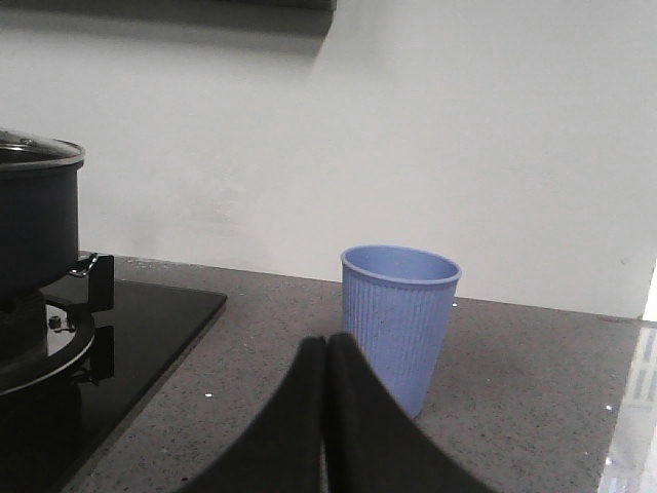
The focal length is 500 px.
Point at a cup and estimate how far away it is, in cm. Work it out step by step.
Pixel: (399, 325)
Edge pixels: (342, 314), (443, 340)
Apparent size = √((443 − 342)² + (340 − 314)²) = 104 px
Actual size ≈ 6.8 cm
Depth = focal length × actual size / apparent size = 500 × 6.8 / 104 = 32.7 cm
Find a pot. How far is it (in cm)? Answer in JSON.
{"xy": [38, 220], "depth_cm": 33.0}
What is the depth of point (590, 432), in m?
0.354
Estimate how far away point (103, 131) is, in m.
0.604
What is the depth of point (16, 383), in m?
0.331
